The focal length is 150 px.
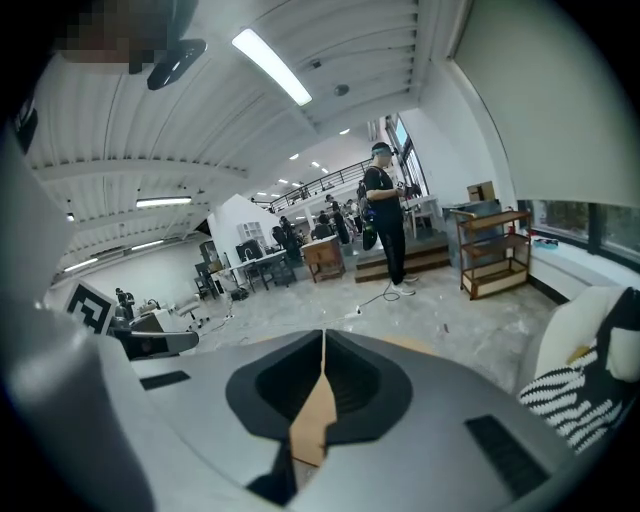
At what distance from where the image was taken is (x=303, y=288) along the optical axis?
2790mm

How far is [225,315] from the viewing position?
99.90 inches

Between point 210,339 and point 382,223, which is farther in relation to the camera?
point 210,339

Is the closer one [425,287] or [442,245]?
[425,287]

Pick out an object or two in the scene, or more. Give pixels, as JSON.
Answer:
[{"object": "bench", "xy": [311, 425]}, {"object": "striped cloth", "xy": [571, 400]}]

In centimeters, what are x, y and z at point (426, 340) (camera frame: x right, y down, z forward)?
(74.7, 60.8, 87.9)

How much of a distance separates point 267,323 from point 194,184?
3185 millimetres

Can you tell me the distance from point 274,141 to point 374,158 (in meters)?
2.053

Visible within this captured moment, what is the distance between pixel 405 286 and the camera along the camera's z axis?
1664mm

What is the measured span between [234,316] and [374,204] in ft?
9.320

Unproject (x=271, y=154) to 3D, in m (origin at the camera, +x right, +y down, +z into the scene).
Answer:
(-1.066, -2.113, 2.691)

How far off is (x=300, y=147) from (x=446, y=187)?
2773 mm

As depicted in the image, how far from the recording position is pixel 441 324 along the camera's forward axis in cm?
94.1

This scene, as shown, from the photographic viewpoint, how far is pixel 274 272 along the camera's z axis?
11.707ft

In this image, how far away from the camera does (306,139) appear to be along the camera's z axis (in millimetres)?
2410

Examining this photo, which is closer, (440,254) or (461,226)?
(461,226)

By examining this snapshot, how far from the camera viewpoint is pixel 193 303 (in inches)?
91.66

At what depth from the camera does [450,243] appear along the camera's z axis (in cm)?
154.6
